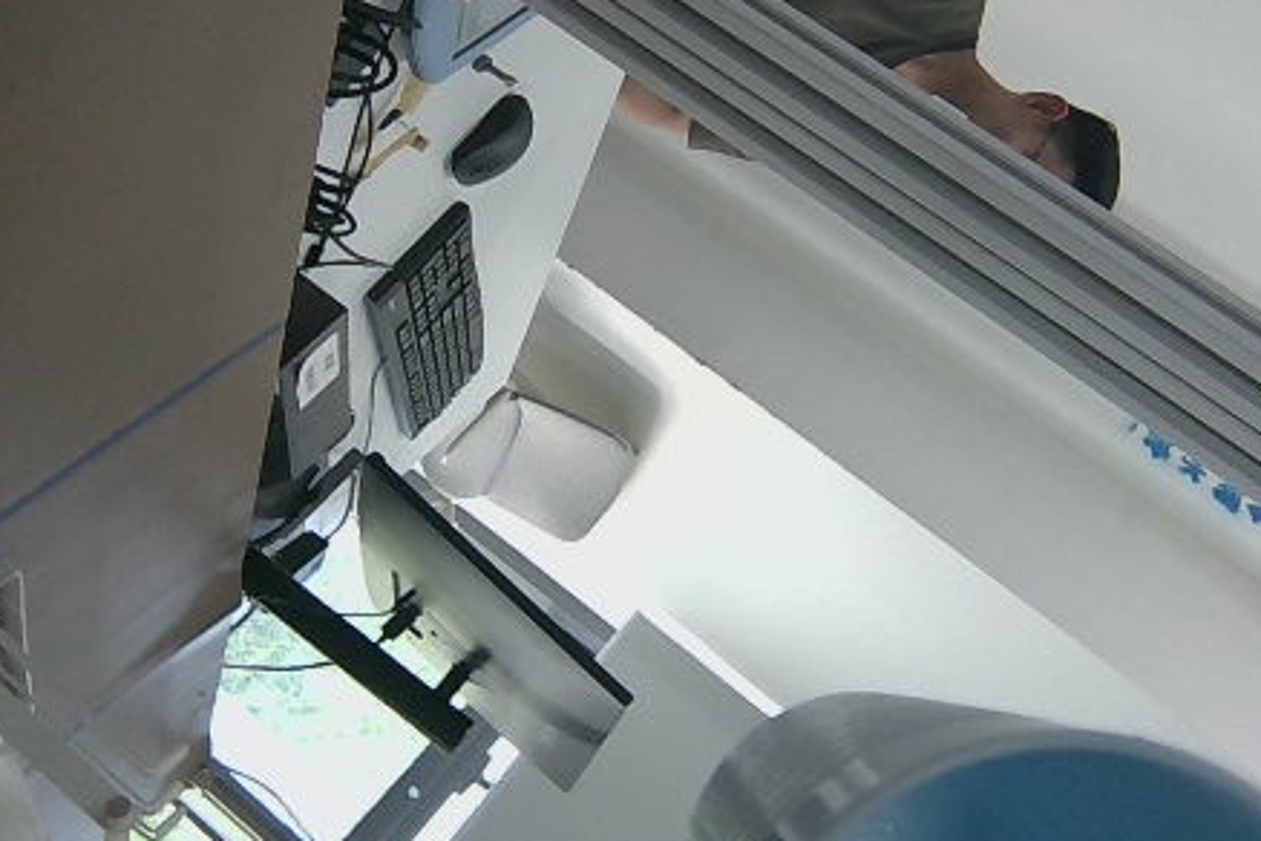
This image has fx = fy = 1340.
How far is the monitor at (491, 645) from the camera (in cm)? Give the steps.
True span ≈ 30.9 cm
Edges: (358, 519), (597, 744)
Span in the image = sqrt((597 - 358)^2 + (744 - 519)^2) = 328 px
Distance from the camera = focal length * true span / span in the image = 1340 * 30.9 / 328 = 126.2 cm
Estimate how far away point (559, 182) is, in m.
1.600
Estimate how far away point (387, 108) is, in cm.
108.9
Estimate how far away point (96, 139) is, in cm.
62.8
